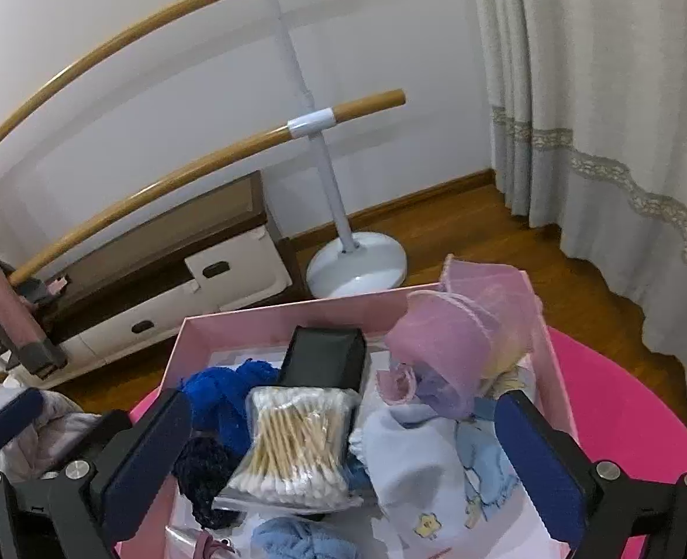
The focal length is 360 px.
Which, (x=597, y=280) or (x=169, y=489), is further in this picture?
(x=597, y=280)

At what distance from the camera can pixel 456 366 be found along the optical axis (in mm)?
149

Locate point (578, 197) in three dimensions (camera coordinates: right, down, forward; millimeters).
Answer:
(771, -274, 986)

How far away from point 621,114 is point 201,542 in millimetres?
1199

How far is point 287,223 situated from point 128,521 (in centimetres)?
151.9

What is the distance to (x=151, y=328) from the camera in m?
1.277

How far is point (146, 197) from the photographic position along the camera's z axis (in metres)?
0.977

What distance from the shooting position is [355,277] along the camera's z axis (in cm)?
135.5

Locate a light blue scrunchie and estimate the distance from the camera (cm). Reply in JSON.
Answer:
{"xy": [307, 558], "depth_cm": 15.3}

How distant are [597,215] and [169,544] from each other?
1.330 m

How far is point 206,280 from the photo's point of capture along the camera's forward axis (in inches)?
48.19

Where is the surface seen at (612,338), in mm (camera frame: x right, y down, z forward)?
(881, 184, 933)

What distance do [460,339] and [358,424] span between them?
0.088 metres

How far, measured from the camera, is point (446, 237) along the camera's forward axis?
1.459 m

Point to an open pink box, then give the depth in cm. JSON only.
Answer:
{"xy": [240, 330], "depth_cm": 30.5}

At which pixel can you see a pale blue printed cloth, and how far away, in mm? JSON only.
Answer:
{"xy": [427, 486], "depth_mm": 144}

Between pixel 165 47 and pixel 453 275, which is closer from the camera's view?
pixel 453 275

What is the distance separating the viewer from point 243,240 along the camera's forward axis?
1163 millimetres

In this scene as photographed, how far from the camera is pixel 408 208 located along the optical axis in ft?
5.412

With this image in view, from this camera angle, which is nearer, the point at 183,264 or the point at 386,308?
the point at 386,308
